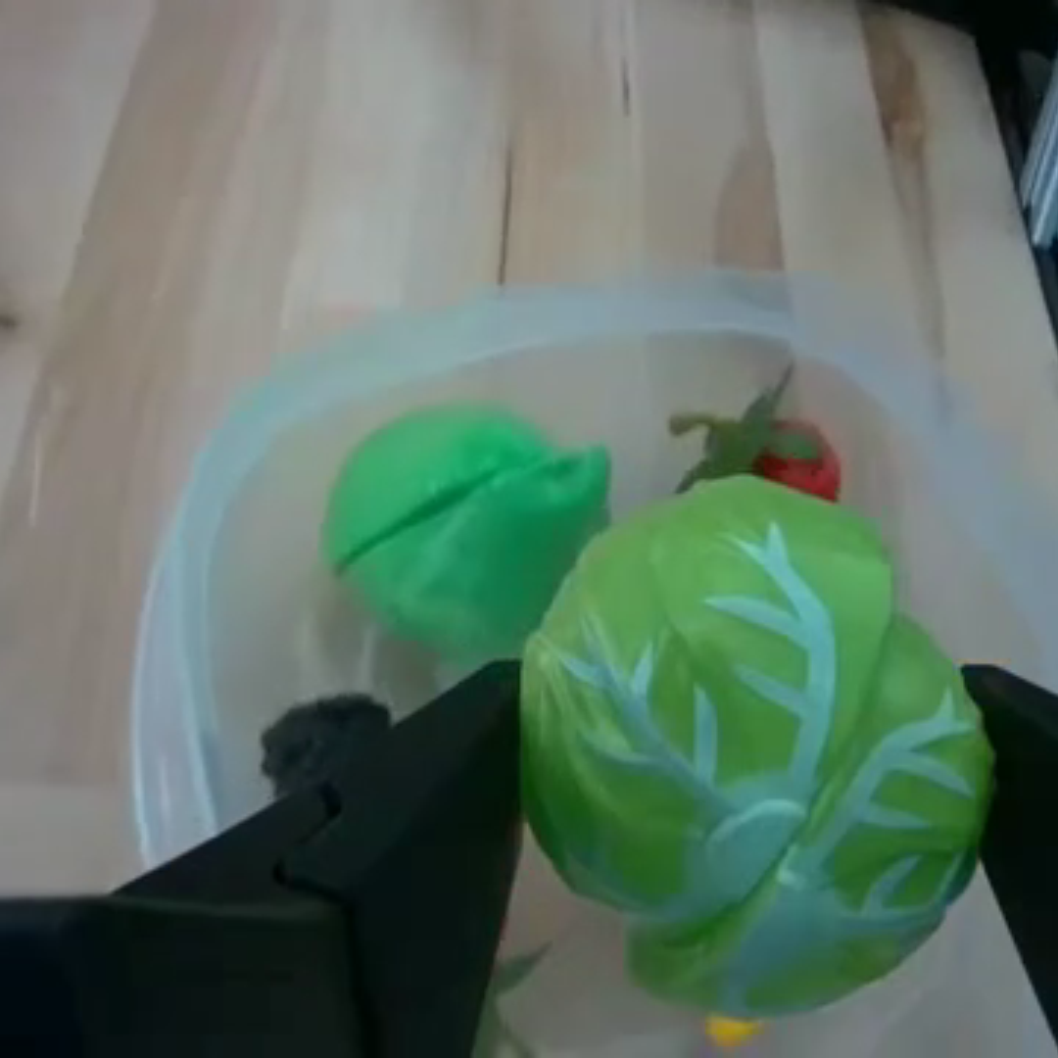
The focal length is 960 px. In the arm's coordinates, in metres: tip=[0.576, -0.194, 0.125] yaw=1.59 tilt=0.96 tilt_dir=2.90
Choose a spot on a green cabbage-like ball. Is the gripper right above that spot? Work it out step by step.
Green cabbage-like ball: at (753, 733)
Spot straight below the gripper: (742, 705)
Gap right in the image ≈ -0.008 m
Gap up in the image ≈ -0.012 m
Image right, in the arm's axes = (cos(yaw), sin(yaw)) = (cos(1.59), sin(1.59)) = (-0.019, 1.000)
Image up, in the arm's axes = (-sin(yaw), cos(yaw)) = (-1.000, -0.019)
Move = gap right * image right + gap up * image up = -0.008 * (-0.019, 1.000) + (-0.012) * (-1.000, -0.019) = (0.012, -0.008) m
New position = tip + move = (0.576, -0.194) + (0.012, -0.008) = (0.588, -0.202) m
Length of the move = sqrt(0.012^2 + (-0.008)^2) = 0.014 m
Lined up (within 0.02 m)? 0.014 < 0.02, so yes
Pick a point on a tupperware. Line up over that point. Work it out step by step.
Tupperware: at (189, 589)
Spot straight below the gripper: (742, 705)
Gap right in the image ≈ -0.080 m
Gap up in the image ≈ 0.063 m
Image right, in the arm's axes = (cos(yaw), sin(yaw)) = (cos(1.59), sin(1.59)) = (-0.019, 1.000)
Image up, in the arm's axes = (-sin(yaw), cos(yaw)) = (-1.000, -0.019)
Move = gap right * image right + gap up * image up = -0.080 * (-0.019, 1.000) + 0.063 * (-1.000, -0.019) = (-0.061, -0.081) m
New position = tip + move = (0.576, -0.194) + (-0.061, -0.081) = (0.515, -0.275) m
Length of the move = sqrt((-0.061)^2 + (-0.081)^2) = 0.101 m
Lined up already (within 0.02 m)? 0.101 >= 0.02, so no
